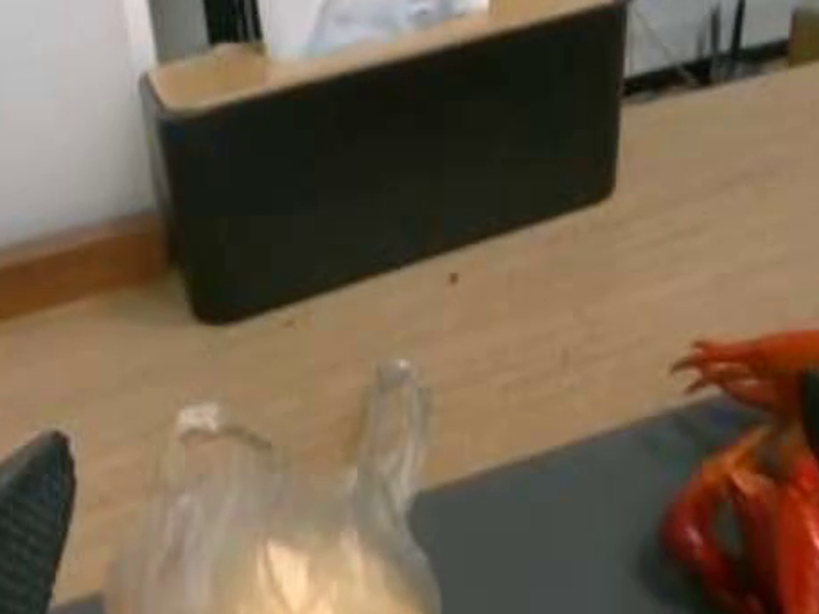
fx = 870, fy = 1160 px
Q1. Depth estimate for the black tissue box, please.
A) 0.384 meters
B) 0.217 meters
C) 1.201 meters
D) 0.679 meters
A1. A

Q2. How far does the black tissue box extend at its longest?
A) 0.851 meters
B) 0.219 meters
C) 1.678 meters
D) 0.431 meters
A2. B

